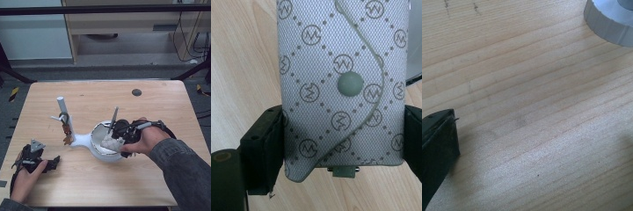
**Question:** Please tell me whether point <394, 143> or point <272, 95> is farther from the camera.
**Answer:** Farther: point <272, 95>

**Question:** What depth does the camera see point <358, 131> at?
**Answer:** Estimated at 8.4 cm.

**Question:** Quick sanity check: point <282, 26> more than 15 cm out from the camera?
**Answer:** Nope.

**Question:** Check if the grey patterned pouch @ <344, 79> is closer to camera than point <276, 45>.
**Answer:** Yep.

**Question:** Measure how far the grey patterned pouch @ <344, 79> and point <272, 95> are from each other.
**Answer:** Looks like 15.3 cm.

